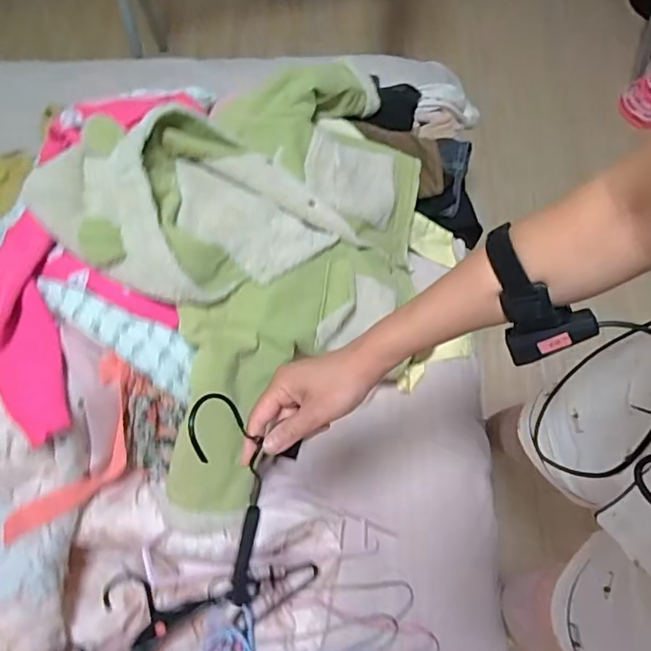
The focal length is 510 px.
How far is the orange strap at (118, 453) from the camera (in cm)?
65.3
